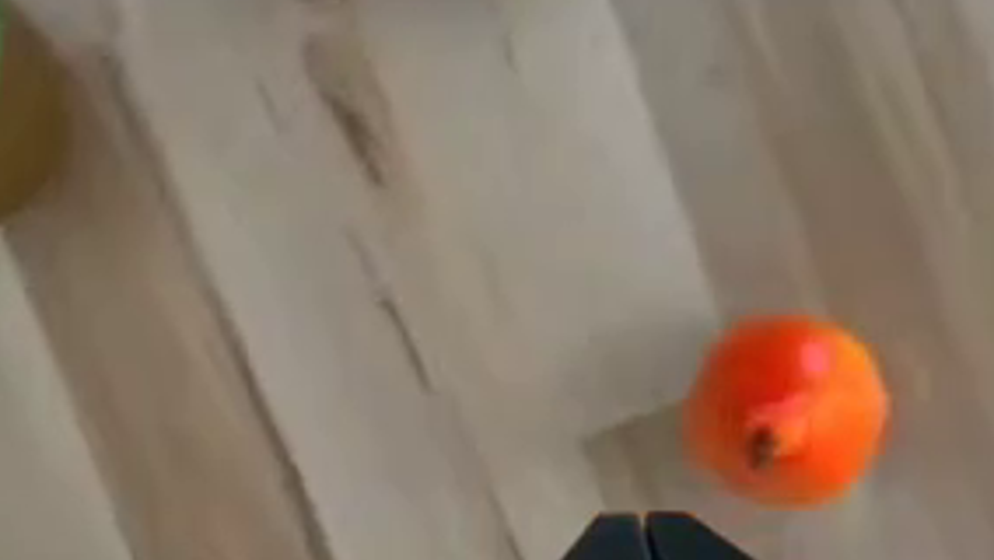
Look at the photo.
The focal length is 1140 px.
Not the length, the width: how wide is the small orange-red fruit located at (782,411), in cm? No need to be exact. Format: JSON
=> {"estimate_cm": 3}
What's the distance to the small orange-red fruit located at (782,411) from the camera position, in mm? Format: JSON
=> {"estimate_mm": 173}
